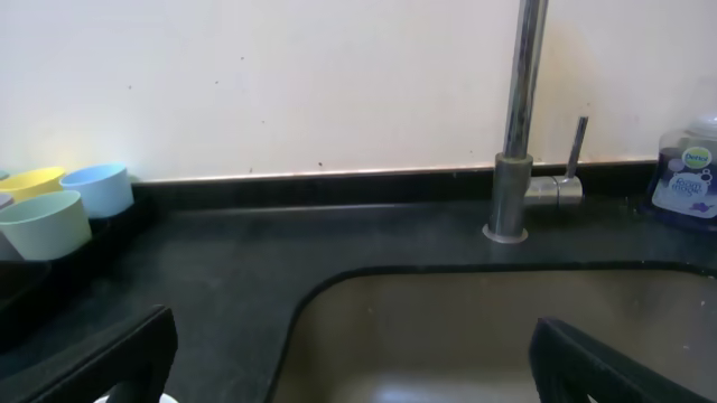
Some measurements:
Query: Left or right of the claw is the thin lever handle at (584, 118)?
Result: The lateral correction needed for the thin lever handle at (584, 118) is to the right.
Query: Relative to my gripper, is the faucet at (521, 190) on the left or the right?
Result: Compared with the jaws, the faucet at (521, 190) is off to the right.
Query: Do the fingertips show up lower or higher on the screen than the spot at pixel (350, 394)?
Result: The fingertips are higher in the picture.
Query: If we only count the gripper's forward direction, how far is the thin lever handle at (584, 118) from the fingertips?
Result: The forward distance from the fingertips along the tool axis to the thin lever handle at (584, 118) is 10.8 inches.
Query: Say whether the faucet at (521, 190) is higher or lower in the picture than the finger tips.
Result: The faucet at (521, 190) is higher in the picture.
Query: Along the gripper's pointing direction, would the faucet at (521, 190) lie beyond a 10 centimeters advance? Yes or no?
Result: Yes
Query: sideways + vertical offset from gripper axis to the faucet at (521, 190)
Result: Aligning the claw with the faucet at (521, 190) in the tool frame takes 6.3 inches to the right and 3.4 inches down.
